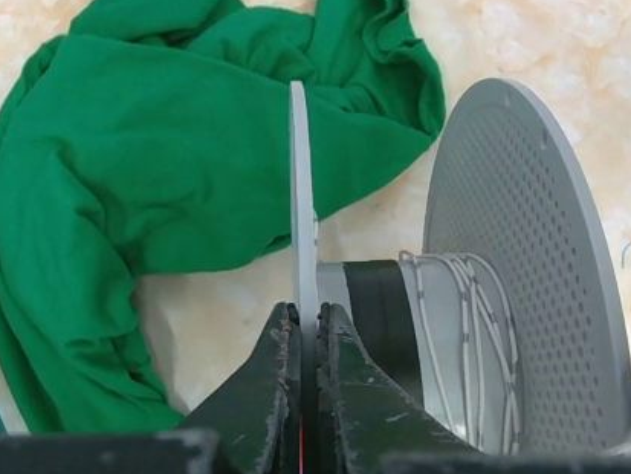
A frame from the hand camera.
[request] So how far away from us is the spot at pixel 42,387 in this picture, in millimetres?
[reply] The depth is 335 millimetres.
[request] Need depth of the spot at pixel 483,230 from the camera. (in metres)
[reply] Maybe 0.208 metres.
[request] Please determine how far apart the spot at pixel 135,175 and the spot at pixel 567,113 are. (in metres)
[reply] Roughly 0.270 metres in a straight line.
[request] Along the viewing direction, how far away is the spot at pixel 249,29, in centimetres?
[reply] The camera is 37.2 centimetres from the spot at pixel 249,29.
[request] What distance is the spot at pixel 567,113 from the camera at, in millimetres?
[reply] Estimated at 419 millimetres.
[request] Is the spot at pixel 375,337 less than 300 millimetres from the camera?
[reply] Yes
